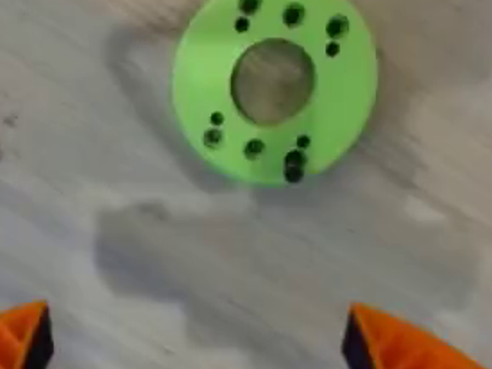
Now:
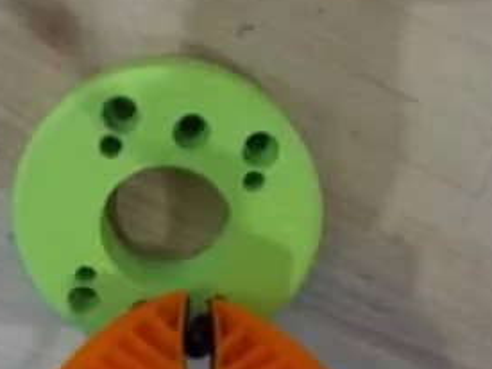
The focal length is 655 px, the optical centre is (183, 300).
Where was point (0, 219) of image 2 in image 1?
[169, 64]
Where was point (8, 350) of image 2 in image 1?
[151, 169]
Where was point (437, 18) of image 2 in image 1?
out of view
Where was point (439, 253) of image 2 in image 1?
[468, 126]
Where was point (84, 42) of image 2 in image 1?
out of view
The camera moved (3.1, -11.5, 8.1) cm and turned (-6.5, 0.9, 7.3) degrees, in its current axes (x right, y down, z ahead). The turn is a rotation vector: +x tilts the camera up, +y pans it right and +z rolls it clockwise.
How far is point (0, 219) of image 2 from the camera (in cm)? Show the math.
Same point in image 1: (169, 64)
Lens distortion: small
Corrected for the turn = (169, 64) rotated by (6.5, -0.9, -7.3) degrees = (122, -19)
Parallax in y = -19 - 219 = -238 px
Pixels from centre = -19 - 300 = -319 px
Depth = (focal length * move down - pixels from centre * move ahead) / parallax = (655 * (-11.5) - (-319) * 8.1) / (-238) = (-7532.5 - (-2583.9)) / (-238) = -4948.6 / (-238) = 20.8 cm
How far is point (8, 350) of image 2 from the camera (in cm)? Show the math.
Same point in image 1: (151, 169)
Lens distortion: small
Corrected for the turn = (151, 169) rotated by (6.5, -0.9, -7.3) degrees = (118, 96)
Parallax in y = 96 - 350 = -254 px
Pixels from centre = 96 - 300 = -204 px
Depth = (focal length * move down - pixels from centre * move ahead) / parallax = (655 * (-11.5) - (-204) * 8.1) / (-254) = (-7532.5 - (-1652.4)) / (-254) = -5880.1 / (-254) = 23.2 cm
